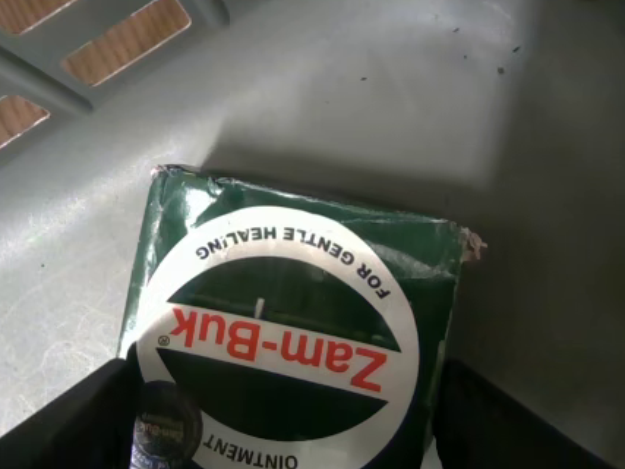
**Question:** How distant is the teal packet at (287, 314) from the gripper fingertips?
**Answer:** 0.019 meters

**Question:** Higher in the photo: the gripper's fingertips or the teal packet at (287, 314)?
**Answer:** the teal packet at (287, 314)

